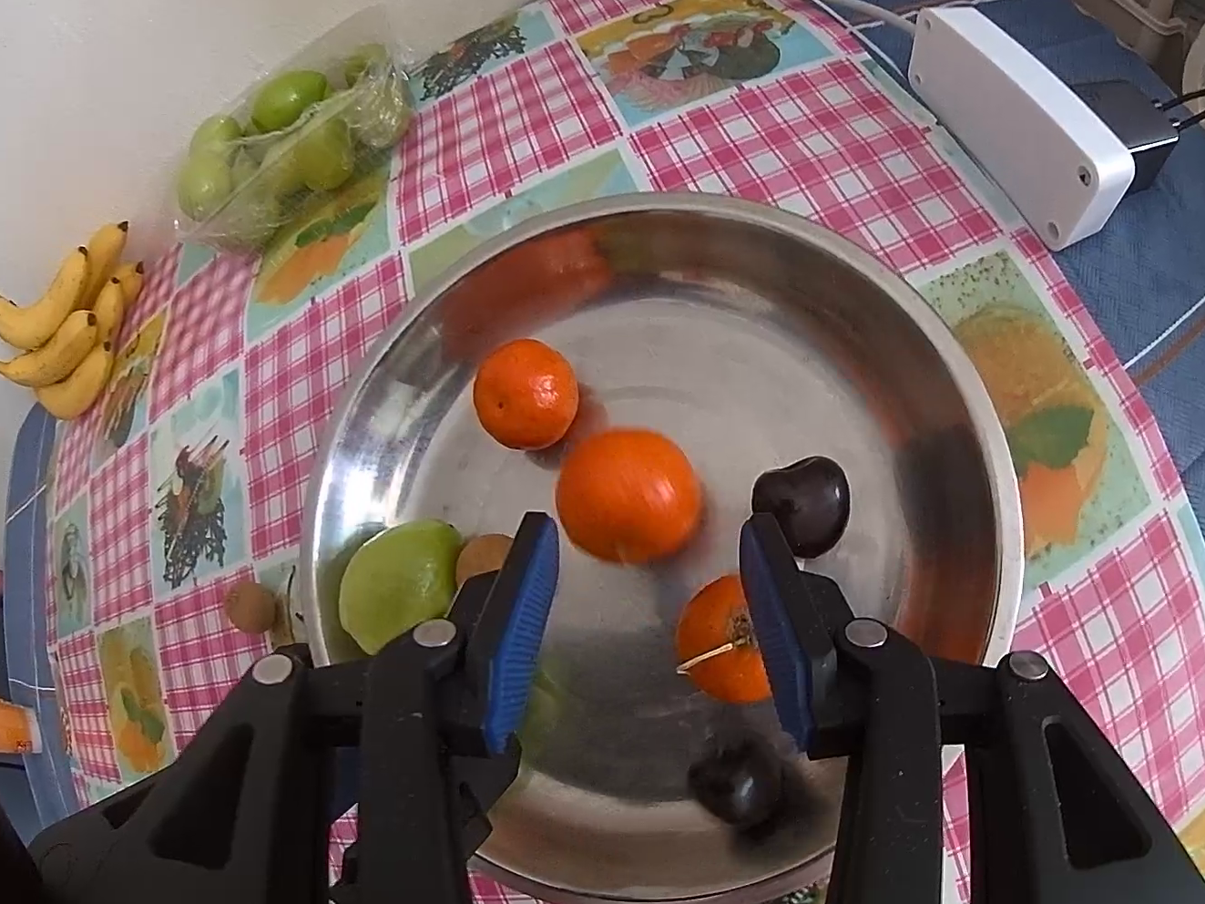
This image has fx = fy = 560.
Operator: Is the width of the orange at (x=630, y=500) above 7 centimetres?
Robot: no
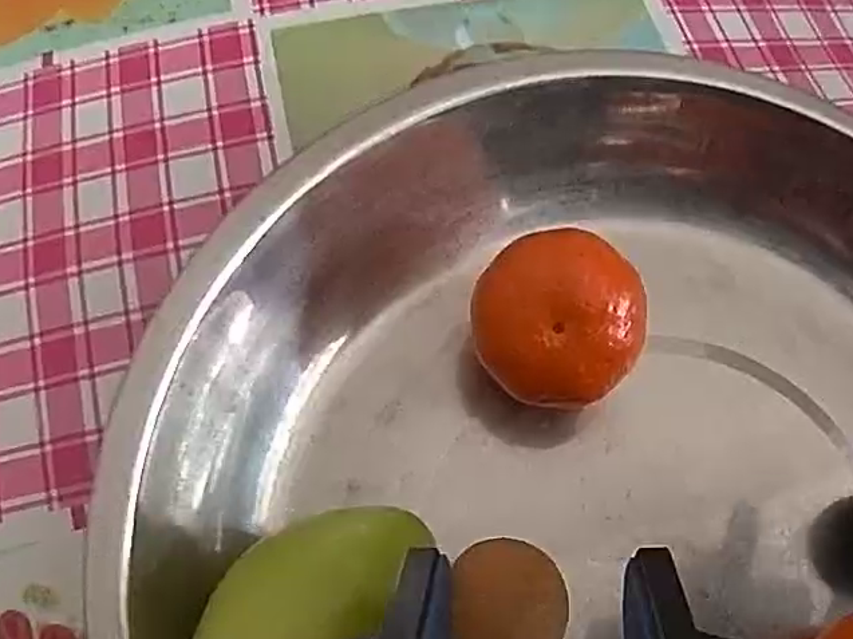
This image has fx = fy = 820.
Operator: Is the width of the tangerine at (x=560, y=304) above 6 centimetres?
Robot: no
